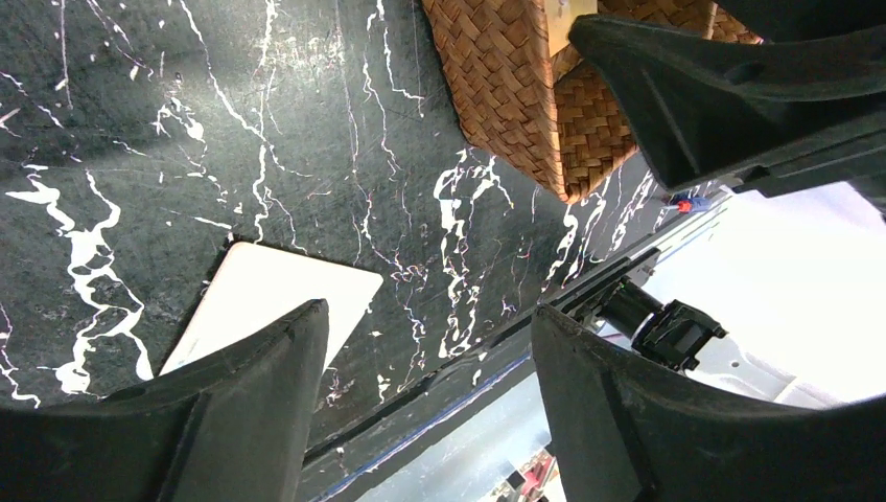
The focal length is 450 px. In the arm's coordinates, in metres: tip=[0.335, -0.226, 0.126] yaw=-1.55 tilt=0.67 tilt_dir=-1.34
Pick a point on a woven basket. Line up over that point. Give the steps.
Woven basket: at (539, 126)
Where the gripper would land: (288, 166)
Error right in the image ≈ 0.089 m
Error up in the image ≈ 0.023 m
Image right, in the arm's axes = (cos(yaw), sin(yaw)) = (cos(-1.55), sin(-1.55)) = (0.021, -1.000)
Image up, in the arm's axes = (-sin(yaw), cos(yaw)) = (1.000, 0.021)
Move = error right × image right + error up × image up = 0.089 × (0.021, -1.000) + 0.023 × (1.000, 0.021) = (0.025, -0.089) m
Target = tip + move = (0.335, -0.226) + (0.025, -0.089) = (0.360, -0.315) m
Distance to move = √(0.025² + (-0.089)²) = 0.092 m
Lined up already (within 0.02 m)? 0.092 ≥ 0.02, so no
